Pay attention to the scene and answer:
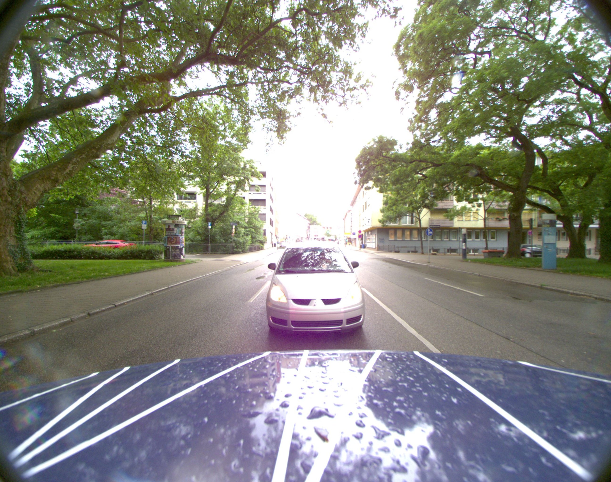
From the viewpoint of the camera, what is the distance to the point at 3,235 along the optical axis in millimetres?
6814

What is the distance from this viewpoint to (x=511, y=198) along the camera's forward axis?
1612 centimetres

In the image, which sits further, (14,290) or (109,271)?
(109,271)

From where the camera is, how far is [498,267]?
12792 millimetres

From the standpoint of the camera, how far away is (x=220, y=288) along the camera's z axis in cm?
781

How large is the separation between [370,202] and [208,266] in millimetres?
29612

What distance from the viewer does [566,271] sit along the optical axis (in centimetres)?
971

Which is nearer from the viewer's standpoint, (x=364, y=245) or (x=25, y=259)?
(x=25, y=259)

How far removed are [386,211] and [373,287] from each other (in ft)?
71.6

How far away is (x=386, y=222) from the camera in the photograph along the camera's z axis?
28841 millimetres

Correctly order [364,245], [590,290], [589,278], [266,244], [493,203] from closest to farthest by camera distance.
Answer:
1. [590,290]
2. [589,278]
3. [493,203]
4. [266,244]
5. [364,245]

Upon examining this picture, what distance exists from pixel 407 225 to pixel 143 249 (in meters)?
33.2

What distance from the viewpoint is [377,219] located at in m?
33.5

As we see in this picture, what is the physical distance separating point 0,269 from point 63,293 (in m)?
2.32

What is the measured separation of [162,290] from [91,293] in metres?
1.86

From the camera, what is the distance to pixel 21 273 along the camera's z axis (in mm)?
7252

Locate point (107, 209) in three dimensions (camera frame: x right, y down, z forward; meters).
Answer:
(-23.39, -4.01, 25.17)

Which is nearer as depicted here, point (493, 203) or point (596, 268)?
point (596, 268)

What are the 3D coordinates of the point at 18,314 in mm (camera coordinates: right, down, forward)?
(-6419, 1588, 4774)

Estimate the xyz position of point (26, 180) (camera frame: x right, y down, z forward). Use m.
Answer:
(-9.87, -2.22, 7.56)

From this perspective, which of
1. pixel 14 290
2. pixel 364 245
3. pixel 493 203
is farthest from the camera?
pixel 364 245

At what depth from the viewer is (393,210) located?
22.4 m

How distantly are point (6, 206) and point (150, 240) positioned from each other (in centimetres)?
2189
